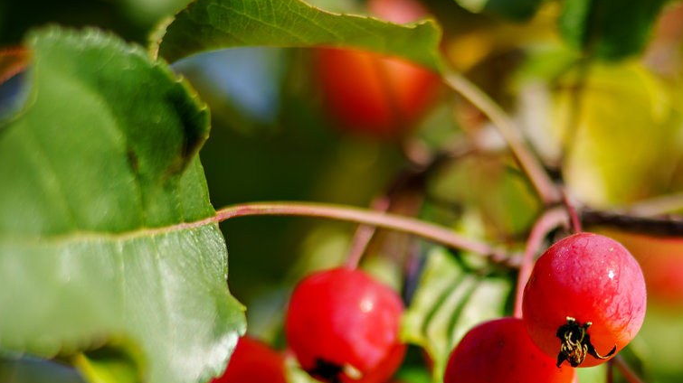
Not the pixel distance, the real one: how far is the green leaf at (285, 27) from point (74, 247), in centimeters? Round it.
~3 centimeters
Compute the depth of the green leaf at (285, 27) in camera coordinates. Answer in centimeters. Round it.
~10 centimeters
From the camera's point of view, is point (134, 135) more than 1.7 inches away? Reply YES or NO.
YES
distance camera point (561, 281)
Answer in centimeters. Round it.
~8 centimeters
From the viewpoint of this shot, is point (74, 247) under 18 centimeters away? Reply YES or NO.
YES
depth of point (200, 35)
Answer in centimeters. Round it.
~10 centimeters
